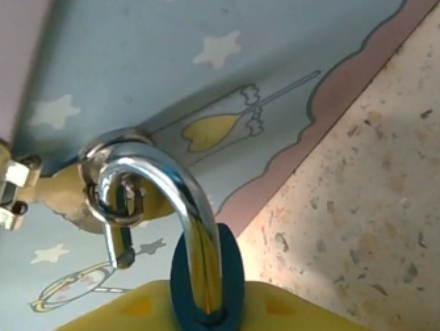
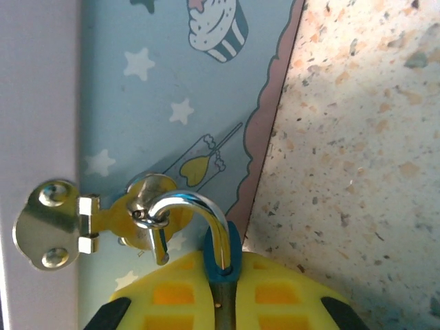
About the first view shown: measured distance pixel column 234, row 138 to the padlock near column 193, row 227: 2.3cm.
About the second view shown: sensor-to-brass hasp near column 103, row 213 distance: 6.1cm.
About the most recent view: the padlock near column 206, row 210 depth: 6.6cm.
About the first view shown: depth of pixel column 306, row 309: 8.2cm.
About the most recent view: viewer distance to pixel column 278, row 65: 8.0cm.
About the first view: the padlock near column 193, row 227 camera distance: 7.1cm.
